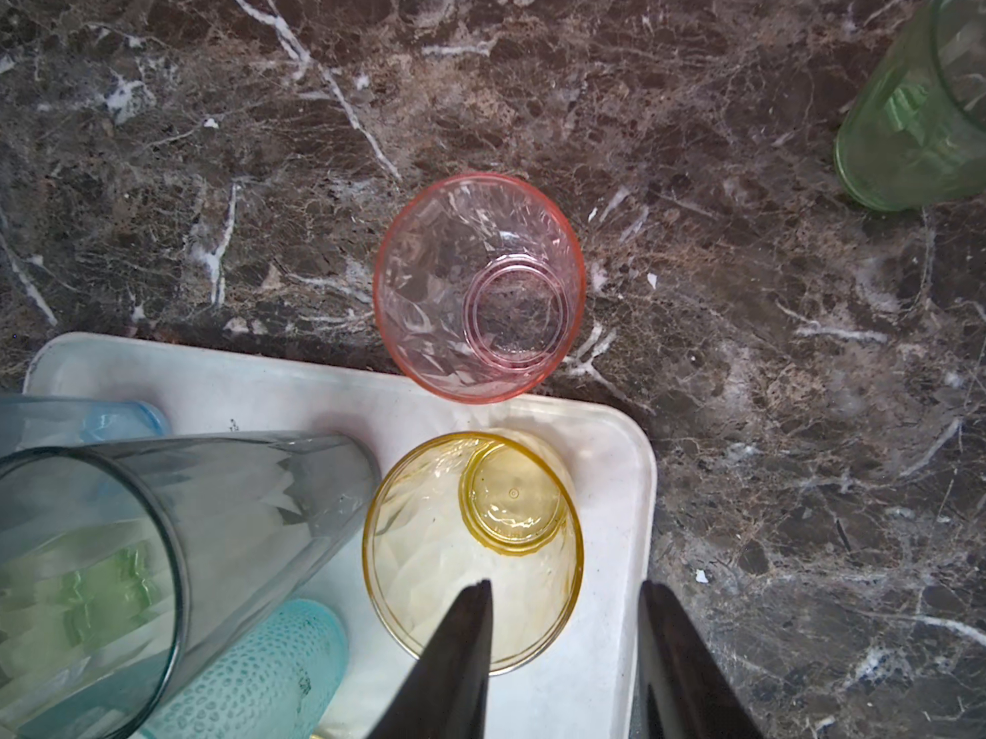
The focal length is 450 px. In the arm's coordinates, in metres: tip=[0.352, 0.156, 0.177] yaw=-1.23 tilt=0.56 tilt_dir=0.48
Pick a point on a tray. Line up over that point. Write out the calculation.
Tray: pixel (569, 696)
Where the gripper would land: (586, 474)
Gap right in the image ≈ -0.010 m
Gap up in the image ≈ -0.114 m
Image right, in the arm's axes = (cos(yaw), sin(yaw)) = (cos(-1.23), sin(-1.23)) = (0.334, -0.942)
Image up, in the arm's axes = (-sin(yaw), cos(yaw)) = (0.942, 0.334)
Move = gap right × image right + gap up × image up = -0.010 × (0.334, -0.942) + (-0.114) × (0.942, 0.334) = (-0.111, -0.029) m
New position = tip + move = (0.352, 0.156) + (-0.111, -0.029) = (0.241, 0.127) m
Distance to move = √((-0.111)² + (-0.029)²) = 0.115 m
Already lined up (within 0.02 m)? 0.115 ≥ 0.02, so no
